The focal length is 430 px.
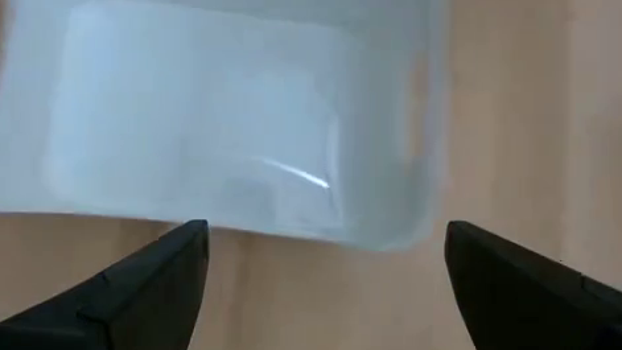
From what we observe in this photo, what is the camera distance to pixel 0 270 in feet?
0.717

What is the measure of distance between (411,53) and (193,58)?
0.134 m

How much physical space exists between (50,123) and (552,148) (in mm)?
297

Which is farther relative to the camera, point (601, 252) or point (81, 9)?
point (601, 252)

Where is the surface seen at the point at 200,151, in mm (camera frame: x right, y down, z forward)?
(-63, -14, 240)

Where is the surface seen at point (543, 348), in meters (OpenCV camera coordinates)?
(0.039, 0.029, 0.074)

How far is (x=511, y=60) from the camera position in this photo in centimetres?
27.8

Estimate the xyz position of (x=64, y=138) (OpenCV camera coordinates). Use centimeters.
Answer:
(-13.7, -2.0, 22.8)

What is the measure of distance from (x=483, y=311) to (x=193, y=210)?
0.175m

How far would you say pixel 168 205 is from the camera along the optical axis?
0.762 ft

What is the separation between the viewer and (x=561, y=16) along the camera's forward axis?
28.7 centimetres

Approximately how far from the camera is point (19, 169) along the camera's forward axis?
0.635ft

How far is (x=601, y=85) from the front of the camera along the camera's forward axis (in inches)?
11.19

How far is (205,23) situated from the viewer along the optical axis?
0.818 ft

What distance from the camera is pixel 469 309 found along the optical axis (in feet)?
0.318

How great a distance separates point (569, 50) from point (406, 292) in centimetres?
19.1

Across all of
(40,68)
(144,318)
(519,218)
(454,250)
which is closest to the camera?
(144,318)

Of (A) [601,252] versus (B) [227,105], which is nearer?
(B) [227,105]

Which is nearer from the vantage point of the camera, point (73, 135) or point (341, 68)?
point (73, 135)

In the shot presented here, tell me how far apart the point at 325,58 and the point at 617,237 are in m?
0.210

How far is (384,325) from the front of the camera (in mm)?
244

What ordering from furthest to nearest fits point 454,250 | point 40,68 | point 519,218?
1. point 519,218
2. point 40,68
3. point 454,250

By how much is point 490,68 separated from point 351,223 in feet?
0.442
